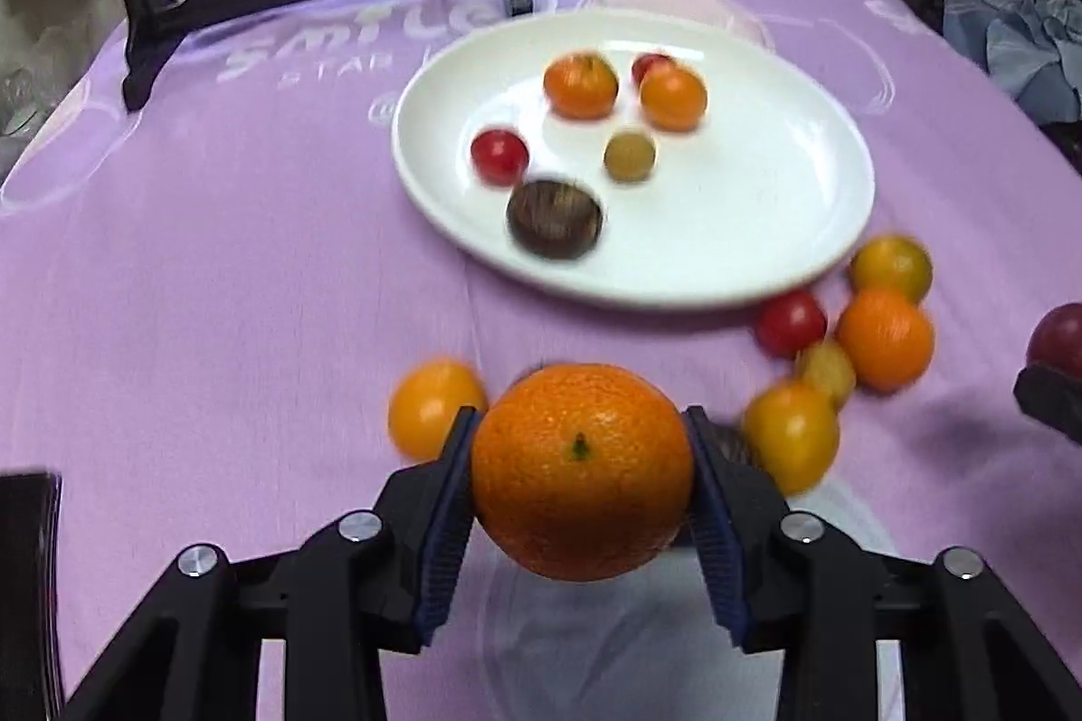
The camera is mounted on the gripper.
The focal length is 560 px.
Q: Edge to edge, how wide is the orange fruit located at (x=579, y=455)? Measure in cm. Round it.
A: approximately 4cm
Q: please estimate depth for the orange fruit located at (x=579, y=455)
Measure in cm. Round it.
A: approximately 9cm
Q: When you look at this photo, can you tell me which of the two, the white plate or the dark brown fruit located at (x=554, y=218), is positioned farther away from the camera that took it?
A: the white plate
